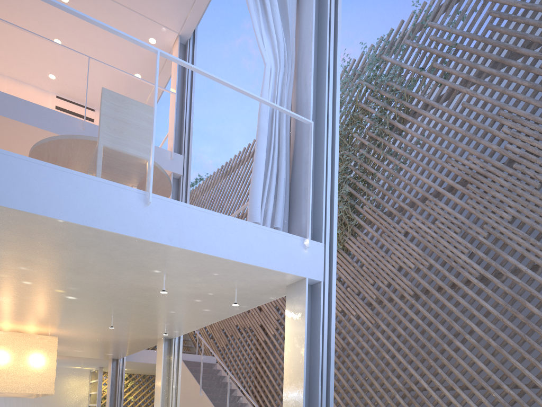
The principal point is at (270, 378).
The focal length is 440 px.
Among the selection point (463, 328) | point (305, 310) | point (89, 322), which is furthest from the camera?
point (463, 328)

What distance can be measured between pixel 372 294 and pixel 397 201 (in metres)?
0.78

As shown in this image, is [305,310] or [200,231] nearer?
[200,231]

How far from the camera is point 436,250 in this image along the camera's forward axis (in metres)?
3.34

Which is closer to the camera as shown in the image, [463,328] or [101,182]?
[101,182]

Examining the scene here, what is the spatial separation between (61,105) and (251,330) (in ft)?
9.78

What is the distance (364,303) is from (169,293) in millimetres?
2227

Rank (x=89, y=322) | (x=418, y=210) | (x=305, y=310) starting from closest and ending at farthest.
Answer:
(x=305, y=310), (x=89, y=322), (x=418, y=210)

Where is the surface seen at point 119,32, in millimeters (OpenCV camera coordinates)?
(-490, -1119, 1408)

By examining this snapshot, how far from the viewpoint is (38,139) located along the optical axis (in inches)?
122

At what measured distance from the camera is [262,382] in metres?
4.98

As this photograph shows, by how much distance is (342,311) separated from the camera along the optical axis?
13.5 feet

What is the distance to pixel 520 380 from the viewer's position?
2.81 metres

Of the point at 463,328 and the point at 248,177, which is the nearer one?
the point at 463,328

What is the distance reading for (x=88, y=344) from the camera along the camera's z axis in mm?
3921

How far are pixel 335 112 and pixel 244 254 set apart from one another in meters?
0.86

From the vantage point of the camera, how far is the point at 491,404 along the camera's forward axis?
2.99 m

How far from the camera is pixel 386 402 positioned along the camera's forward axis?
3671mm

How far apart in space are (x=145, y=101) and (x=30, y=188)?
3836mm

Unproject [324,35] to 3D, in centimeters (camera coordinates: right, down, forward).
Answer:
(24, -153, 194)

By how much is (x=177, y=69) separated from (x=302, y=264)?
2.84 m

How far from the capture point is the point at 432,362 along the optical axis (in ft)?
10.8

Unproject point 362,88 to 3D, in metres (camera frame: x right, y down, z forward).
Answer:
(0.88, -2.78, 4.18)
